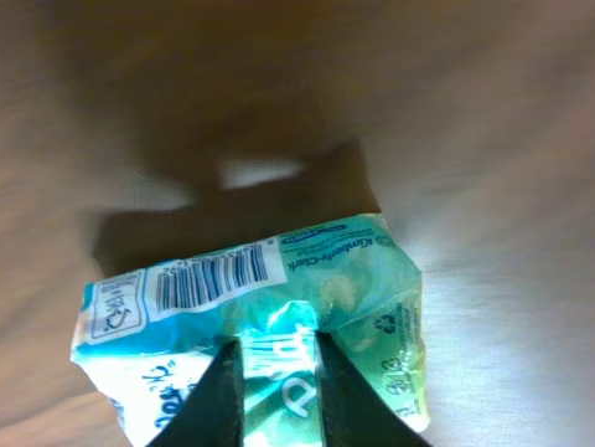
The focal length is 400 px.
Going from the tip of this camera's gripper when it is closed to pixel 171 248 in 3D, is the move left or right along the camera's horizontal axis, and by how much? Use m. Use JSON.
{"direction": "left", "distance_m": 0.024}

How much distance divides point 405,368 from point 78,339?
0.07 metres

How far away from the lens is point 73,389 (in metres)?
0.12

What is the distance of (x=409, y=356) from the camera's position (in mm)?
90

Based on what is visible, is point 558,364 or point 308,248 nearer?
point 308,248

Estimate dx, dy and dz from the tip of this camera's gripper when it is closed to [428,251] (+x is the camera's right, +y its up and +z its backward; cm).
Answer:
(4.0, 2.7, -0.9)

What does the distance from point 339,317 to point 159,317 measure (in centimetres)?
3.9

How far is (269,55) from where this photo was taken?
7.7 centimetres

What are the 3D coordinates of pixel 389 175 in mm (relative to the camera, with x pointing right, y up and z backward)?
(20, 11, -92)

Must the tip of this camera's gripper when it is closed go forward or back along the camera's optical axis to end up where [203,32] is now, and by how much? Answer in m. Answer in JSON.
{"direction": "back", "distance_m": 0.021}

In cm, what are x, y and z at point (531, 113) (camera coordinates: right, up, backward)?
(4.8, 2.3, -8.6)

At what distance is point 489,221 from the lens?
0.327 ft

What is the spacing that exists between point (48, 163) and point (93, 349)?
4.2cm

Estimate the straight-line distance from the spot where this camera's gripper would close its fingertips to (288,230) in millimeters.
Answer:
33

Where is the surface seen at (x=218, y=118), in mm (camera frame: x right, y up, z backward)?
(-16, 22, -82)

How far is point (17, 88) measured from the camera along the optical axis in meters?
0.07

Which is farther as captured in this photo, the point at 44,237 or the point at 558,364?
the point at 558,364

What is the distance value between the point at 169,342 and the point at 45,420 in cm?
8.5

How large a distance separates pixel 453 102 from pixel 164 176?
0.207 feet

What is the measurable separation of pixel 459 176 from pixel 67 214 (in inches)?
3.57

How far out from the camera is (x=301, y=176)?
9.0cm

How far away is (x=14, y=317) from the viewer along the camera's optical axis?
0.11 metres

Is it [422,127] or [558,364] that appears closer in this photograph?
[422,127]

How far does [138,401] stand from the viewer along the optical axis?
91mm

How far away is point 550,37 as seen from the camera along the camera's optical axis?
0.258 feet
